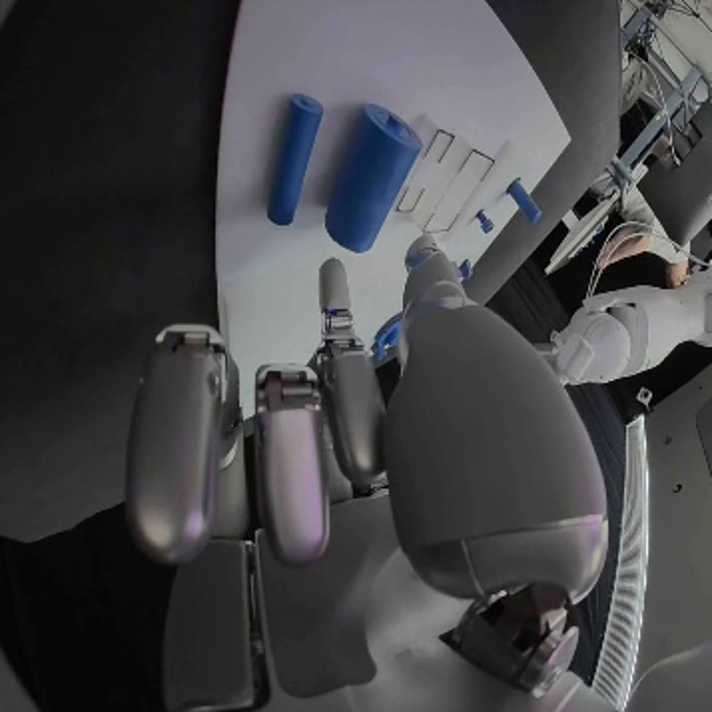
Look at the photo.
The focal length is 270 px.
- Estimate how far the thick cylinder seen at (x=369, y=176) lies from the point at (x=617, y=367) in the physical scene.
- They're about 42.0 cm apart.
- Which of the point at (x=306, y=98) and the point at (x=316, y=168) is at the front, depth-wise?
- The point at (x=306, y=98), by the look of it.
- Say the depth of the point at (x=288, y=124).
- Approximately 9.2 cm.
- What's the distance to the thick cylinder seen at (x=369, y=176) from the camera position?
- It's about 11.7 cm away.
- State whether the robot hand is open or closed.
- Open, holding nothing visible
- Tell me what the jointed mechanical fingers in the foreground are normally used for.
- Grasping and handling objects
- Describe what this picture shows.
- A grey robotic hand with jointed fingers reaches toward a white surface holding blue cylinders, smaller blue pieces and dark outlined shapes, with a white robot arm and cables off to the right.
